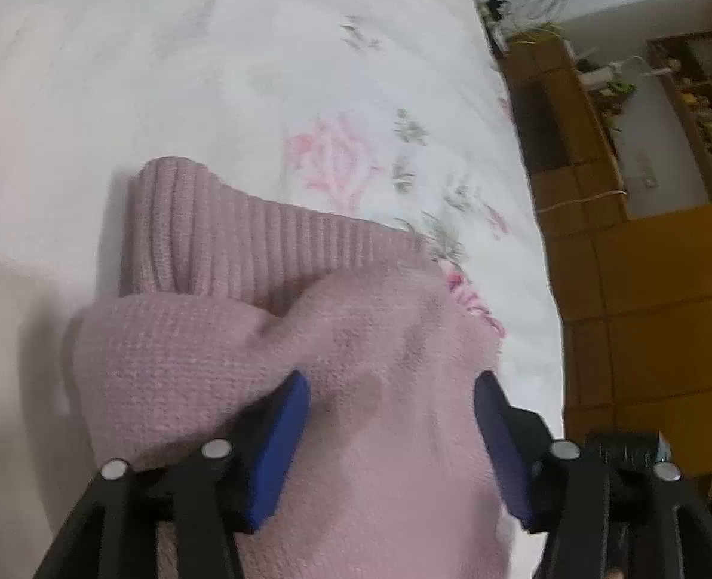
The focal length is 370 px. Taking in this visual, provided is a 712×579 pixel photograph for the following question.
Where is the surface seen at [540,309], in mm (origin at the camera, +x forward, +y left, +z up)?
(477, -263, -29)

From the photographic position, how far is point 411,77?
0.992 feet

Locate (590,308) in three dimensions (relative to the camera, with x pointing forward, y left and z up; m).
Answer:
(1.269, -0.946, -0.076)

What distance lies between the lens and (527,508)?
2.56 inches

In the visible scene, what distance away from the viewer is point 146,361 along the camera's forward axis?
87 mm

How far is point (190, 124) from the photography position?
5.52 inches

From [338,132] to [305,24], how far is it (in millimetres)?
93

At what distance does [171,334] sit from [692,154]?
2428 millimetres

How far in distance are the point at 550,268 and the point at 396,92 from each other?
4.514 ft

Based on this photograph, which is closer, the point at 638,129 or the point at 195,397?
the point at 195,397

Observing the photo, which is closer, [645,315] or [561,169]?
[645,315]

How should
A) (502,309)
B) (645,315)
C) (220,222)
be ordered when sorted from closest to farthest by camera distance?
(220,222) → (502,309) → (645,315)

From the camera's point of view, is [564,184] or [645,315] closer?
[645,315]

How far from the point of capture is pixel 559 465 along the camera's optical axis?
0.066 m

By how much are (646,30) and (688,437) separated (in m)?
2.192

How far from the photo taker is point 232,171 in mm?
154

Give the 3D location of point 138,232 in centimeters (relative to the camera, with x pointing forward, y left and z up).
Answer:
(11.2, 7.7, 2.0)

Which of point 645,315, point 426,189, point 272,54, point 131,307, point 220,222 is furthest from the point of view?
point 645,315

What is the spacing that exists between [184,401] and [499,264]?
0.336 m

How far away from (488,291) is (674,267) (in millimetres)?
1345

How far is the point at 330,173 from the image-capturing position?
199mm

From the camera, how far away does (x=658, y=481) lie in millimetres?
53

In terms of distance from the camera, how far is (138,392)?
84mm
